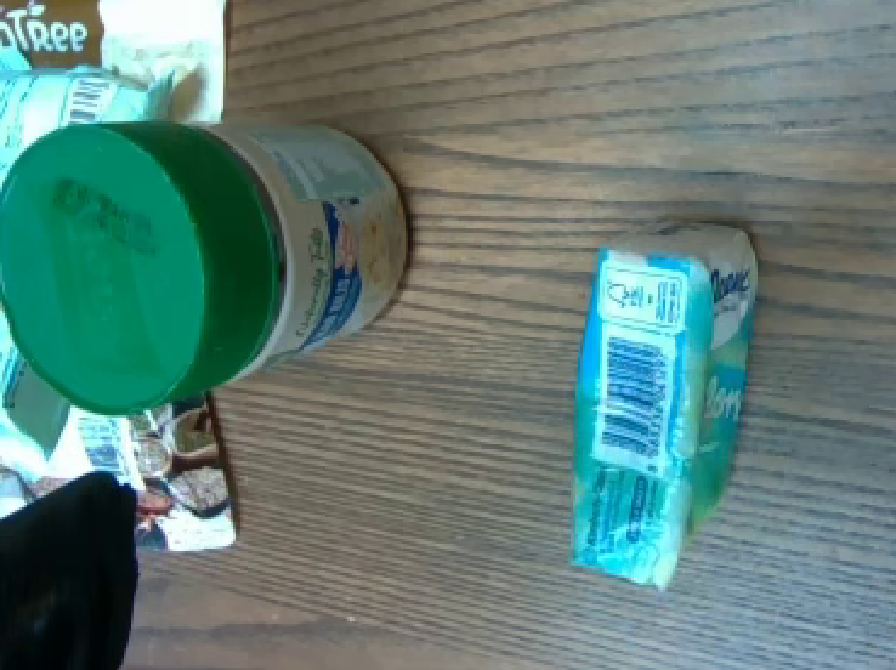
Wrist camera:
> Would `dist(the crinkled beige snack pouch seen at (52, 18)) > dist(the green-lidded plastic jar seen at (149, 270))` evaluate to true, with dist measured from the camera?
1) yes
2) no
1
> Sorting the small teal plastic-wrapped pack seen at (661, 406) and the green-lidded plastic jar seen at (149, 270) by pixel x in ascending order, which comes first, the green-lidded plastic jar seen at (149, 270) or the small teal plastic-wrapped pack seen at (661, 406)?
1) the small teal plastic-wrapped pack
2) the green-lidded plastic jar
2
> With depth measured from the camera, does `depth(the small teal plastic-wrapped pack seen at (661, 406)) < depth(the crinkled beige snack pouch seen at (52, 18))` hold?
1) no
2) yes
2
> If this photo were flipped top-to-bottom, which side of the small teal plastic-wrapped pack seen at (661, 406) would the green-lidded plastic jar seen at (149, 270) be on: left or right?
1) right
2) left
2
